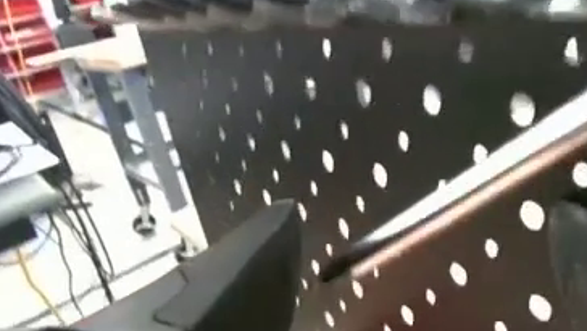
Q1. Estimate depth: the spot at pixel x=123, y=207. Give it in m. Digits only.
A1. 3.147

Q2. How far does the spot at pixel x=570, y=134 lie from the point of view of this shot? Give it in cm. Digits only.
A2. 9.3

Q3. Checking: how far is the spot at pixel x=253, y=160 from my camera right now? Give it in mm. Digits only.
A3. 219

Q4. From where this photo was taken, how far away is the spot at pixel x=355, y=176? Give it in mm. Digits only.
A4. 163

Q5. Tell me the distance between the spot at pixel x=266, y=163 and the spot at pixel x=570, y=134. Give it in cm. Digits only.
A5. 13.4

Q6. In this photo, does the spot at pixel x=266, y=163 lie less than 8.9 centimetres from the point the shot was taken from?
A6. No

